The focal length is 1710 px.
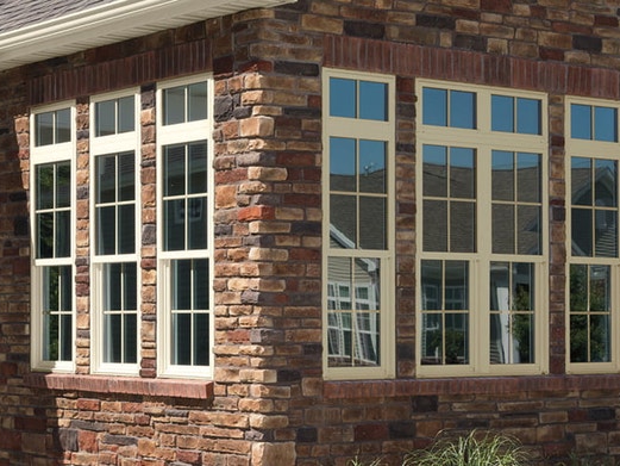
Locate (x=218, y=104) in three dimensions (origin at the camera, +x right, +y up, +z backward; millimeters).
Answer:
(-495, 696, -9255)

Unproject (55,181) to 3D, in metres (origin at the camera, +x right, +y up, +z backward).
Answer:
(-1.59, 0.32, -10.59)

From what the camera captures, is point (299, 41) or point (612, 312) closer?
point (299, 41)

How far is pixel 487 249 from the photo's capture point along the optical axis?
33.1ft

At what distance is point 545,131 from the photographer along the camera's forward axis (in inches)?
408

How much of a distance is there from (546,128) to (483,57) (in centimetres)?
64

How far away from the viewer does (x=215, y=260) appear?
9245 mm

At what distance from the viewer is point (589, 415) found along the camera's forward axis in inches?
420

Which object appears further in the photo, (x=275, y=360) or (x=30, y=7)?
(x=30, y=7)

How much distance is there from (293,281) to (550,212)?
2022mm

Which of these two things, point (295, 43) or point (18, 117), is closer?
point (295, 43)

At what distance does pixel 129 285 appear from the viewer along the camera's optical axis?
394 inches

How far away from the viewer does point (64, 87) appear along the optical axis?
10435mm

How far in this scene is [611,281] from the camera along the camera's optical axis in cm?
1084

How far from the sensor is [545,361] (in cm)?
1041

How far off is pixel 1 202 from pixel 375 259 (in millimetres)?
2814

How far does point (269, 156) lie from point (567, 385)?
259 centimetres

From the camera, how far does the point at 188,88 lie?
9540 millimetres

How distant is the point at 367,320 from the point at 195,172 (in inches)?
49.3

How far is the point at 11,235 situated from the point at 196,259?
6.39 ft

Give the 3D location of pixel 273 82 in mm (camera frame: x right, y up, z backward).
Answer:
(-194, 788, -9014)
